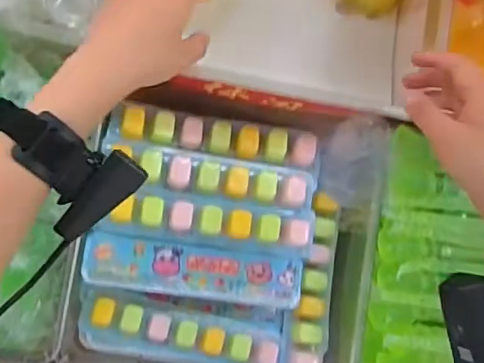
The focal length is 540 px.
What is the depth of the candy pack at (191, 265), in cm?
55.7
